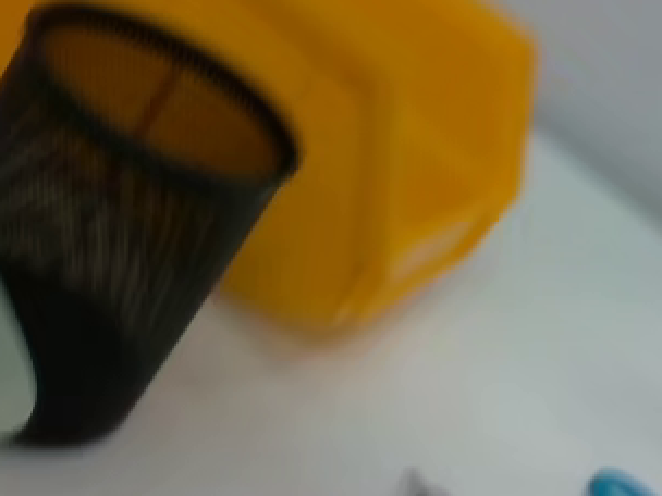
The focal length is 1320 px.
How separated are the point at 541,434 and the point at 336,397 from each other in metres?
0.102

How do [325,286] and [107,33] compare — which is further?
[325,286]

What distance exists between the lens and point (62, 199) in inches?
13.19

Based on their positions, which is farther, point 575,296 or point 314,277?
point 575,296

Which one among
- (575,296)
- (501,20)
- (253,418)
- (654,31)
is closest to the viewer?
(253,418)

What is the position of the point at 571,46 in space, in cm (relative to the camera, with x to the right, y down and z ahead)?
(15.7, -13.2, 85.9)

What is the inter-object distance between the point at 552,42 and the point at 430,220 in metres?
0.420

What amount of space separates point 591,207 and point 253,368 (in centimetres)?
36.5

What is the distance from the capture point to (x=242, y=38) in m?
0.446

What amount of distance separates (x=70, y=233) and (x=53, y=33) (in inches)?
2.18

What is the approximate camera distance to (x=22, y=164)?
1.102 feet

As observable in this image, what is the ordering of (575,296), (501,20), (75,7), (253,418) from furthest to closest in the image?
(575,296), (501,20), (253,418), (75,7)

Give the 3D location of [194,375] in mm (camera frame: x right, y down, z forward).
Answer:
(-45, 42, 437)

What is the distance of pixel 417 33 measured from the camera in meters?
0.551

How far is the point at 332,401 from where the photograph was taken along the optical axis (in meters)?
0.468

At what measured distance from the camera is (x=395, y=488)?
1.467ft

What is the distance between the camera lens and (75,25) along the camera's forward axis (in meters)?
0.362

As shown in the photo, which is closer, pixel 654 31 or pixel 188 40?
pixel 188 40

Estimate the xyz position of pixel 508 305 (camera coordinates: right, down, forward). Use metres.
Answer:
(0.081, 0.026, 0.608)

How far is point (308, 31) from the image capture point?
432mm

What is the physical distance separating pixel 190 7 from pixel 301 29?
1.77 inches

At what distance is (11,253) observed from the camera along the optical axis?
13.51 inches
